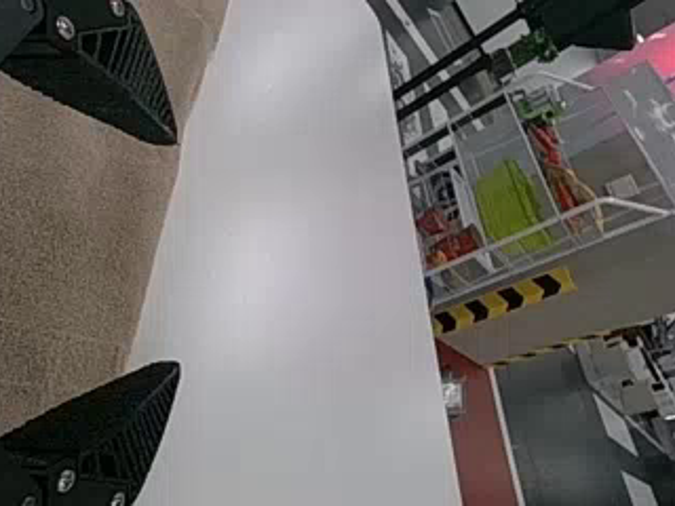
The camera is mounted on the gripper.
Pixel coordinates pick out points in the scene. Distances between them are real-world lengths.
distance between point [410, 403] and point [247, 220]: 0.27 m.
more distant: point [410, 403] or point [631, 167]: Point [631, 167].
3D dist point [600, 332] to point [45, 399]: 2.94 m.
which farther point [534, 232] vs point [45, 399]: Point [534, 232].
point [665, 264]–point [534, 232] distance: 0.90 m.
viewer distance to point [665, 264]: 2.07 m.
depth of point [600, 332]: 2.60 m.
